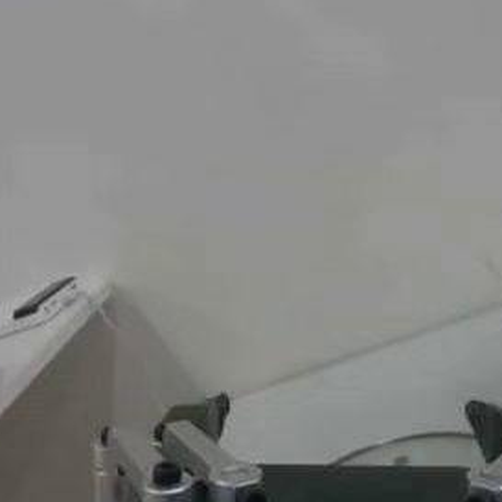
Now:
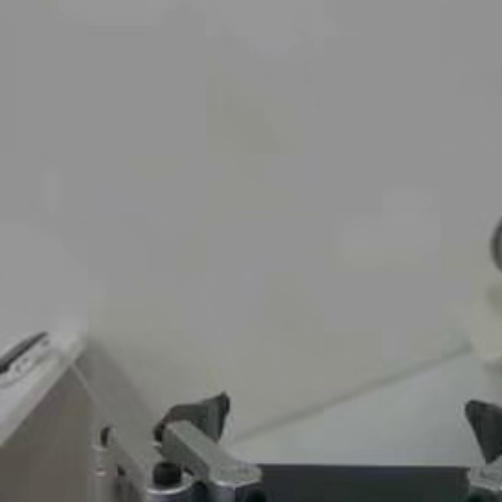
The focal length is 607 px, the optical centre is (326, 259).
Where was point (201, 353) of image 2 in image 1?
[224, 302]
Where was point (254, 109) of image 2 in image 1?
[284, 53]
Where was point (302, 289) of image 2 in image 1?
[327, 240]
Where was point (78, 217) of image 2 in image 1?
[105, 161]
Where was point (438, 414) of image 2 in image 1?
[461, 368]
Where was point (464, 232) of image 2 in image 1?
[495, 186]
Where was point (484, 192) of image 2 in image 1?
out of view
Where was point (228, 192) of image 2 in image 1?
[256, 138]
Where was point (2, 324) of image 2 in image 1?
[30, 267]
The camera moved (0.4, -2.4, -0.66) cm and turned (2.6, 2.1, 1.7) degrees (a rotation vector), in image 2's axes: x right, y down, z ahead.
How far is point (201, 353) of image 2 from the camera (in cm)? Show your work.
Same point in image 1: (224, 302)
Lens distortion: small
Corrected for the turn = (224, 302) rotated by (-2.6, -2.1, -1.7) degrees = (202, 334)
Shift in y = 334 − 353 = -19 px
Pixels from centre = 334 − 259 = 75 px
Depth = (focal length × move down − pixels from centre × move ahead) ÷ shift = (607 × (-2.4) − 75 × (-0.66)) ÷ (-19) = (-1456.8 − (-49.5)) ÷ (-19) = -1407.3 ÷ (-19) = 74.1 cm
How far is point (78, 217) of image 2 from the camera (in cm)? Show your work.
Same point in image 1: (105, 161)
Lens distortion: small
Corrected for the turn = (105, 161) rotated by (-2.6, -2.1, -1.7) degrees = (78, 195)
Shift in y = 195 − 217 = -22 px
Pixels from centre = 195 − 259 = -64 px
Depth = (focal length × move down − pixels from centre × move ahead) ÷ shift = (607 × (-2.4) − (-64) × (-0.66)) ÷ (-22) = (-1456.8 − 42.24) ÷ (-22) = -1499.04 ÷ (-22) = 68.1 cm
